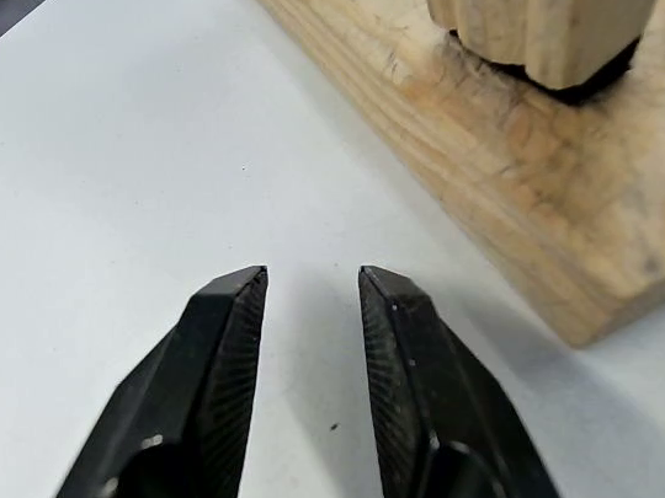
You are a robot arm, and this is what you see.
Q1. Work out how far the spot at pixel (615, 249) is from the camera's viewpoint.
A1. 66 millimeters

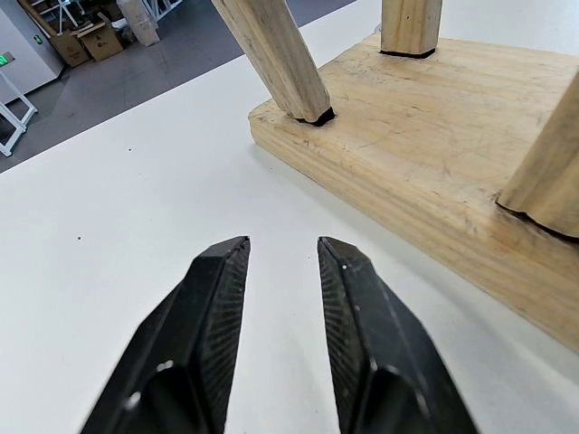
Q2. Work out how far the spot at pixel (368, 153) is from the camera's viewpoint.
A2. 143 millimeters

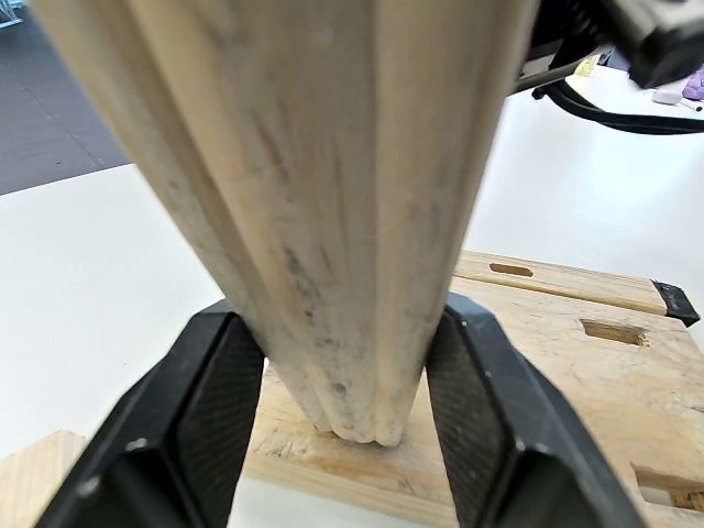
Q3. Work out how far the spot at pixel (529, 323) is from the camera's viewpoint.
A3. 155 millimeters

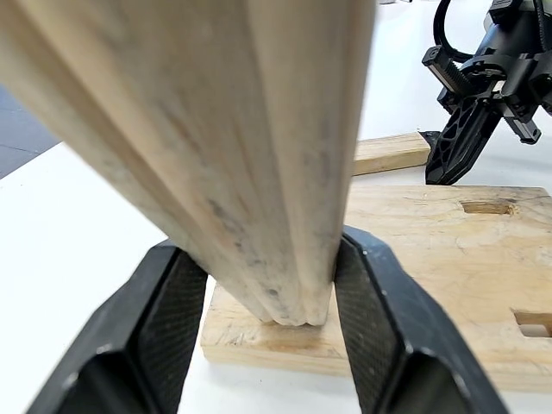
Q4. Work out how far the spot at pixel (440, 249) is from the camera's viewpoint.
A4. 146 millimeters

